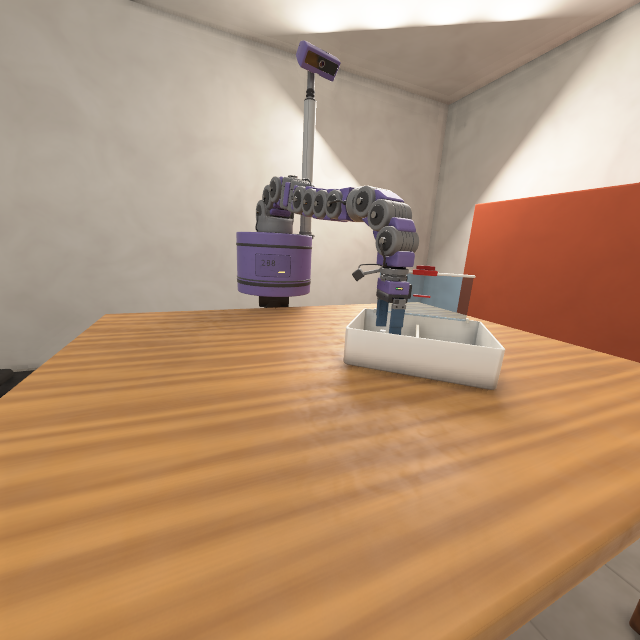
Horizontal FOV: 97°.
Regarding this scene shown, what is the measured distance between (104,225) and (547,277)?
128.38 inches

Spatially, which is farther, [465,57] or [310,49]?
[465,57]

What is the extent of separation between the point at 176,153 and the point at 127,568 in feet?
8.849

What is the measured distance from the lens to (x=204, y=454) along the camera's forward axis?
380 mm

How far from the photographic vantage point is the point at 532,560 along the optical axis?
268 mm

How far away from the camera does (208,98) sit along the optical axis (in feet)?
7.306

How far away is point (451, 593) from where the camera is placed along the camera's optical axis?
0.238 metres

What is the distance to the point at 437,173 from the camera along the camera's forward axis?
10.598 ft

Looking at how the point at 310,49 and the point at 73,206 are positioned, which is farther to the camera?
the point at 73,206

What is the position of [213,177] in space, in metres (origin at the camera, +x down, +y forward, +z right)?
(-1.203, 2.374, -0.899)

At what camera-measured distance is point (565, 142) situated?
213.4cm

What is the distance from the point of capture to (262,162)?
98.10 inches

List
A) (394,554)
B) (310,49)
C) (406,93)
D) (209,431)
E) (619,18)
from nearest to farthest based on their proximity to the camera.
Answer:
(394,554) → (209,431) → (310,49) → (619,18) → (406,93)

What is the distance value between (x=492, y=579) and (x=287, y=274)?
1059 millimetres

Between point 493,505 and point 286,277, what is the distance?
1.002 meters

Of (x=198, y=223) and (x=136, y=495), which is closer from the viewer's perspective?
(x=136, y=495)

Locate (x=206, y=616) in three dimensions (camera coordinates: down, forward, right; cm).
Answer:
(22.8, 21.6, -8.7)

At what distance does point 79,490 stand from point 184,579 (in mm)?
177

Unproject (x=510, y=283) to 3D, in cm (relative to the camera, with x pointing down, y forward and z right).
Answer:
(-28.0, 215.6, 146.1)

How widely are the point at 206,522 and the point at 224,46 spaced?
307.1 centimetres

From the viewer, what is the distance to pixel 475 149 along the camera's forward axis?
2.812 meters

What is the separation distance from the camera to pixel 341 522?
0.296 m

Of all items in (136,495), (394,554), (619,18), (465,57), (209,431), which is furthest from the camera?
(465,57)
